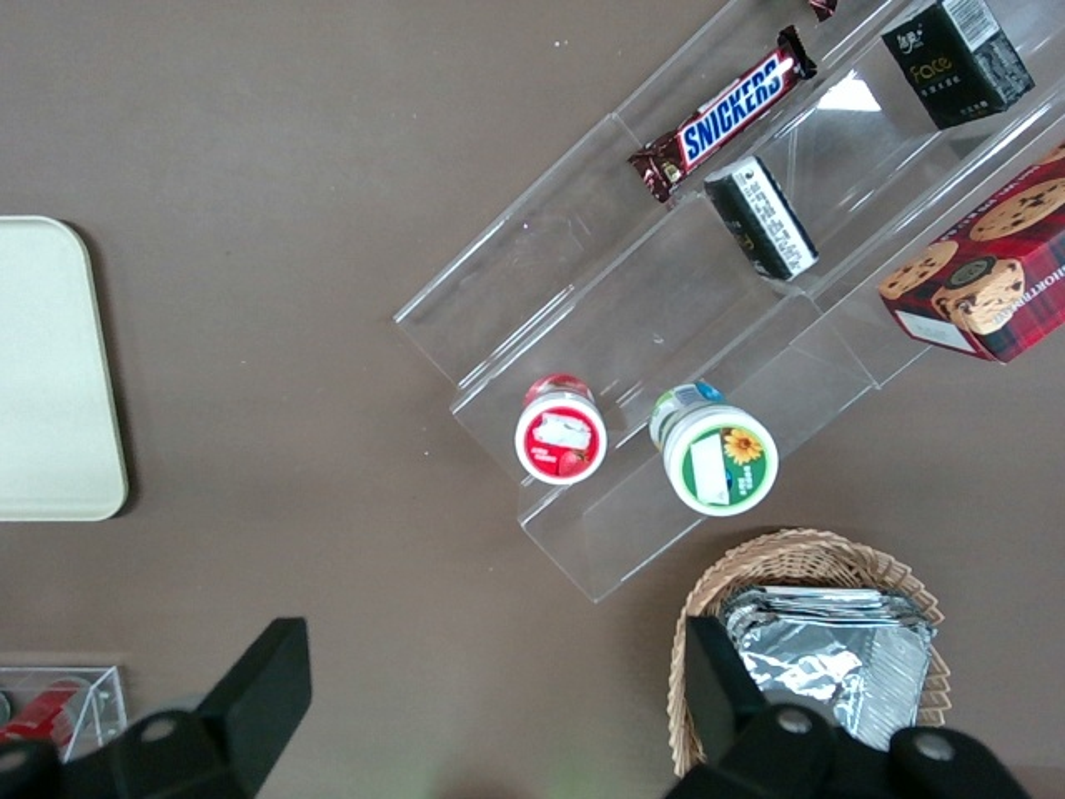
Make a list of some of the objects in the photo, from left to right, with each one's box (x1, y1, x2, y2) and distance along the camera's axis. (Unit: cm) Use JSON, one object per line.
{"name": "white plastic tray", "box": [0, 216, 128, 521], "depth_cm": 57.1}
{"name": "red can", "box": [0, 677, 90, 747], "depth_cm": 58.2}
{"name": "clear plastic container", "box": [0, 666, 128, 762], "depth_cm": 60.9}
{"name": "clear plastic display rack", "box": [396, 0, 1065, 601], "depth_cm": 52.8}
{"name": "clear plastic container", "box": [396, 0, 907, 385], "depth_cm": 51.8}
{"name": "white jar red label", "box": [516, 375, 606, 484], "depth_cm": 38.0}
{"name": "brown chocolate bar", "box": [629, 27, 817, 201], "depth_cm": 46.7}
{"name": "wicker basket", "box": [667, 529, 950, 776], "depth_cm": 53.0}
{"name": "white jar green label", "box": [681, 426, 769, 506], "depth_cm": 31.9}
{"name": "small black box", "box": [704, 156, 819, 280], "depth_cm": 37.6}
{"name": "silver foil package", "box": [721, 586, 935, 751], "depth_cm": 52.7}
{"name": "red cookie box", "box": [879, 143, 1065, 363], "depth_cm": 29.7}
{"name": "small black box", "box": [882, 0, 1033, 128], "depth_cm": 36.2}

